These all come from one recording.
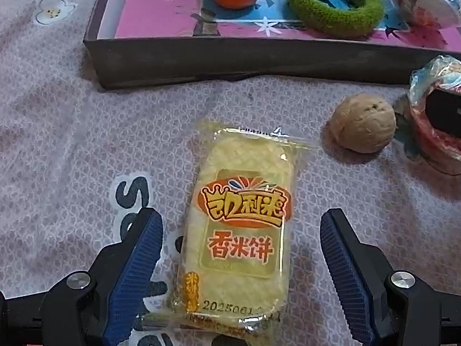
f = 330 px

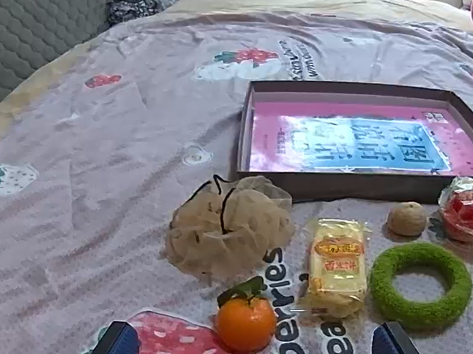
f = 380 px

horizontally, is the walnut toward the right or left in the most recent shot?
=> Right
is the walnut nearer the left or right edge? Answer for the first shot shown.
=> Right
